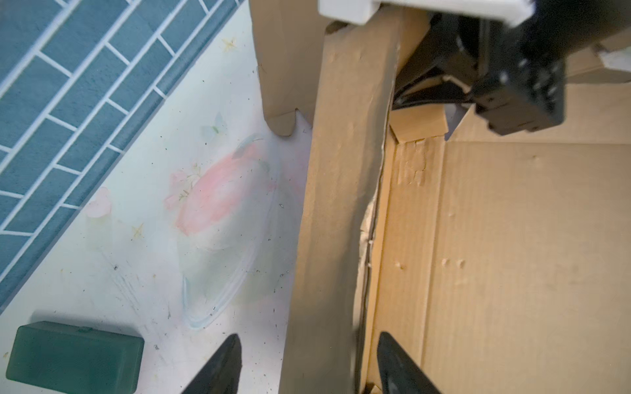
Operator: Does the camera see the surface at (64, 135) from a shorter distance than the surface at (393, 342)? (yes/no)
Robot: No.
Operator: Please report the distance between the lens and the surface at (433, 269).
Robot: The surface at (433, 269) has a depth from the camera of 209mm.
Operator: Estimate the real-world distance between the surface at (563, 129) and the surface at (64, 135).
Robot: The segment joining the surface at (563, 129) and the surface at (64, 135) has a length of 607mm.
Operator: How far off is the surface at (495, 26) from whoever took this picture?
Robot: The depth at the surface at (495, 26) is 99mm.
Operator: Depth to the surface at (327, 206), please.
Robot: The surface at (327, 206) is at a depth of 121mm.
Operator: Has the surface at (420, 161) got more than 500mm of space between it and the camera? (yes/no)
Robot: No.
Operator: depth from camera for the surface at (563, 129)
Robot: Along the camera's viewing axis, the surface at (563, 129) is 187mm out.
